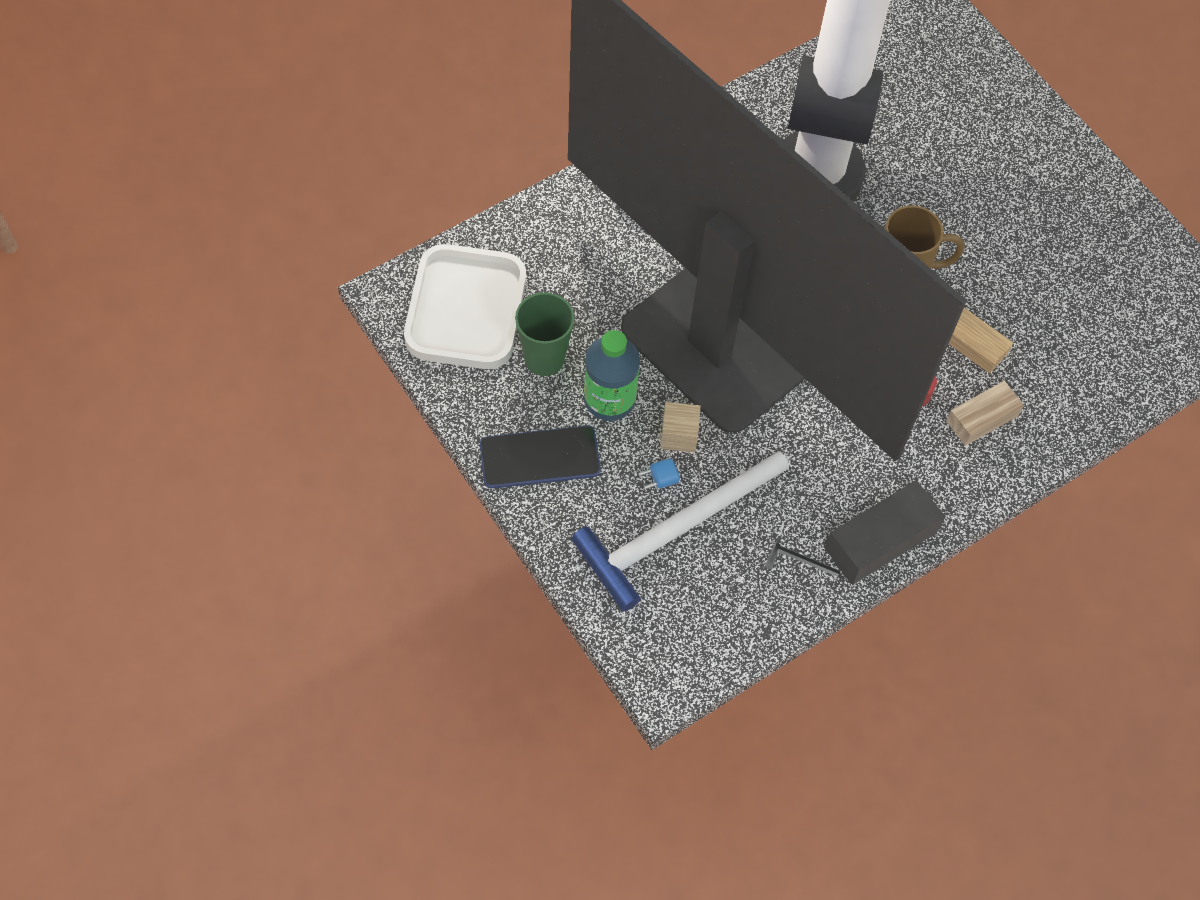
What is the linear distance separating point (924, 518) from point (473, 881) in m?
1.045

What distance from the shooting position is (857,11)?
2.038 metres

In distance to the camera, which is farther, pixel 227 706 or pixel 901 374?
pixel 227 706

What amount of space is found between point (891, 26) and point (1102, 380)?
0.617 metres

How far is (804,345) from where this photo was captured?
2025 millimetres

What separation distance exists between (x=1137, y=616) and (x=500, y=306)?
1339 mm

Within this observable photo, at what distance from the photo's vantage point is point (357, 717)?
110.33 inches

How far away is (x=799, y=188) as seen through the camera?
181.2 centimetres

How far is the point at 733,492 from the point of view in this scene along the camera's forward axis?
2.097 m

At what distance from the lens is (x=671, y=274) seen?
226.2 centimetres

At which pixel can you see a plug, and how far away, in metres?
(662, 474), 2.111 metres

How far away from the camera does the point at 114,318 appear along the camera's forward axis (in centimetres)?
312.0

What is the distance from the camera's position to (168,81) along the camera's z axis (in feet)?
11.024

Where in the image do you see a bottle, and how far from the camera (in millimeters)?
(611, 376), 2069 millimeters

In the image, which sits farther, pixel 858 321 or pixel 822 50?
pixel 822 50

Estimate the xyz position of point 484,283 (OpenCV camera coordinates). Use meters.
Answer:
(-0.151, -0.217, 2.243)

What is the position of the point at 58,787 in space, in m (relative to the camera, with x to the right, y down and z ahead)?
(-0.862, 0.537, 2.736)

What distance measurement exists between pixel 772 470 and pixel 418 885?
1.001 meters

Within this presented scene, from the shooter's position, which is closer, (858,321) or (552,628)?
(858,321)
